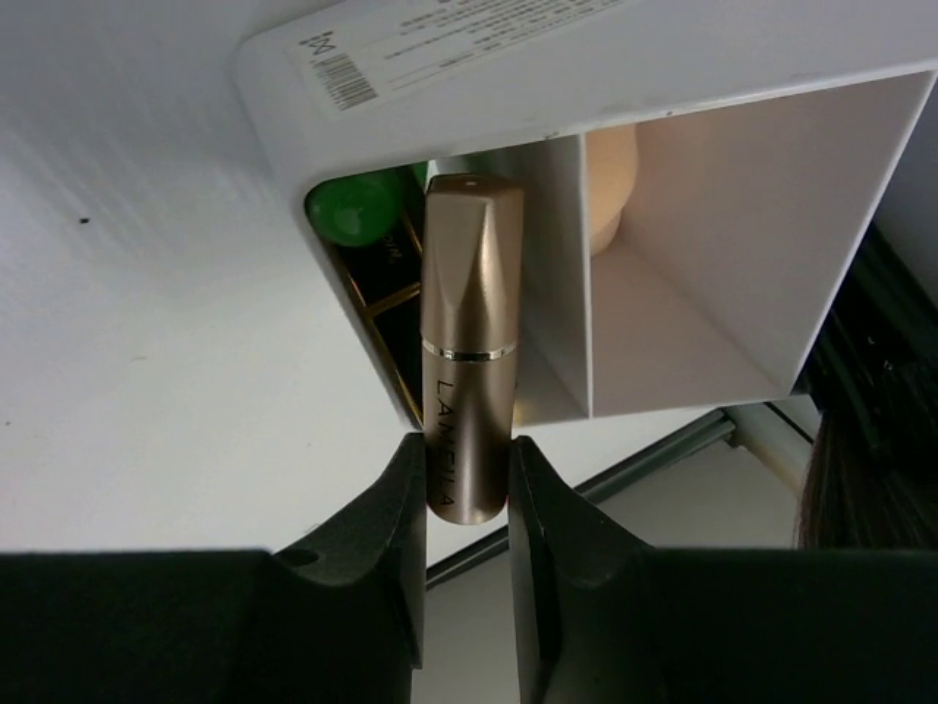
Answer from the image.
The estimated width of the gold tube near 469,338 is 2 centimeters.
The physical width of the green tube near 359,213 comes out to 2 centimeters.
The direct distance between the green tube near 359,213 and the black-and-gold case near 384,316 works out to 3 centimeters.
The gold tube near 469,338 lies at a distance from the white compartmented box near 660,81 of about 6 centimeters.
